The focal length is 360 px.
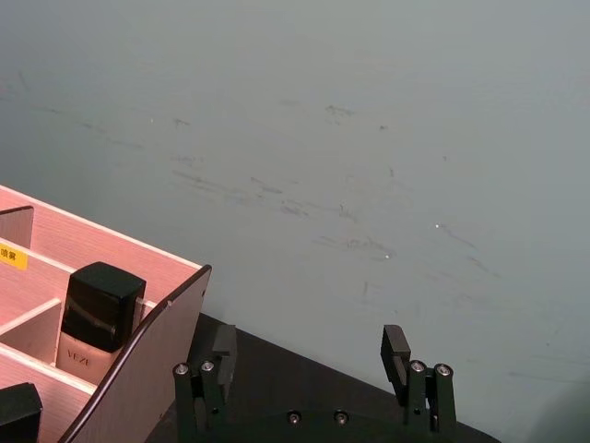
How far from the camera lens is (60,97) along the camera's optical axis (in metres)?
0.453

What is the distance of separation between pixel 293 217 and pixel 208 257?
0.123 meters

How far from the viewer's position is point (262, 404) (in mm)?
355

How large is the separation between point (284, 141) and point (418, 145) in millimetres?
142

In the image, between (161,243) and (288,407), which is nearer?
(288,407)

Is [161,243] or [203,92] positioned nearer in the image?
[203,92]

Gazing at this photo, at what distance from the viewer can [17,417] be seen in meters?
0.151

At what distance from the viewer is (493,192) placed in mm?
368

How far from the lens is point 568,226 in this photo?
360mm

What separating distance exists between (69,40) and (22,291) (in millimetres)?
327

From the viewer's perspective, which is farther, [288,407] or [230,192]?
[230,192]

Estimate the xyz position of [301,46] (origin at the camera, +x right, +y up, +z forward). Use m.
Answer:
(0.010, 0.183, 0.377)

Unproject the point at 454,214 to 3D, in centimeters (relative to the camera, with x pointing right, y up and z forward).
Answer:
(17.1, 0.8, 38.2)

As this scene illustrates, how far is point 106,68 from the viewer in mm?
431

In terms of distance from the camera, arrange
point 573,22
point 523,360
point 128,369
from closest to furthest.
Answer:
point 128,369 → point 573,22 → point 523,360

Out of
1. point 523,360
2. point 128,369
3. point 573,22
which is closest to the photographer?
point 128,369

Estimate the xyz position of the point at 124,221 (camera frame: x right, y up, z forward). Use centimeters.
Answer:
(-21.9, 0.1, 47.3)

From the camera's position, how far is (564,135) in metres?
0.342

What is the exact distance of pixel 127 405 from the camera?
0.727ft

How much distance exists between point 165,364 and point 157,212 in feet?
0.788

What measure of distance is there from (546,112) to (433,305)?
225mm

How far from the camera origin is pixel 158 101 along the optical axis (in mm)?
426

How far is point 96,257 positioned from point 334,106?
27.1 centimetres
